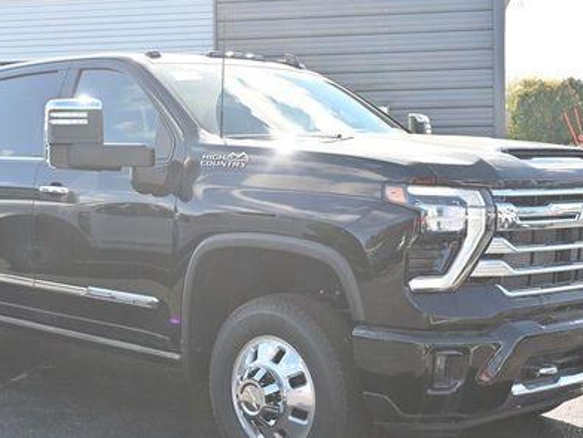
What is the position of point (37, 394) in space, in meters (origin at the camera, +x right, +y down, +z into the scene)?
(-1.55, 1.07, 5.61)

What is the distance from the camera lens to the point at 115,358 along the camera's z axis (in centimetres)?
661

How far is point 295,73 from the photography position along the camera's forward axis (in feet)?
18.4

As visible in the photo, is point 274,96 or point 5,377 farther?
point 5,377

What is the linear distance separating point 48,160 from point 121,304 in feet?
2.95

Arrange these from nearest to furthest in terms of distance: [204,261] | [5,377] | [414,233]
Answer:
1. [414,233]
2. [204,261]
3. [5,377]

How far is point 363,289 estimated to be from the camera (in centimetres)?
370

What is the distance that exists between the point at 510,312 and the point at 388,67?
806cm

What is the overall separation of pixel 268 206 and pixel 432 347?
37.0 inches

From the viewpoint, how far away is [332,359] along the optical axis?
3797 mm

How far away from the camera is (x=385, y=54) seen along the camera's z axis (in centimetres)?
1142

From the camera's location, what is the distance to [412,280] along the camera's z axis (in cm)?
360

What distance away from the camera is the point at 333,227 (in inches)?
149

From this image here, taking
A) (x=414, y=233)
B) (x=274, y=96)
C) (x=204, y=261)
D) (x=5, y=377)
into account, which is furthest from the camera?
(x=5, y=377)

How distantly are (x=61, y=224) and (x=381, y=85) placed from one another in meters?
7.18

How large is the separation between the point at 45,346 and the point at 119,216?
279 centimetres

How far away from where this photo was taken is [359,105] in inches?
223

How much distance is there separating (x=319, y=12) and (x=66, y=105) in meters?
7.58

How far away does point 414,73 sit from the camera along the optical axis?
11369 millimetres

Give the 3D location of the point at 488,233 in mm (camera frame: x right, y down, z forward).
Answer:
(754, 55, 3632)

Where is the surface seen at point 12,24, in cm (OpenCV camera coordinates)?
(-373, -260, 1234)

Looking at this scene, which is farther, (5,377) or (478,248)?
(5,377)

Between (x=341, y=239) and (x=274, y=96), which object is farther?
(x=274, y=96)
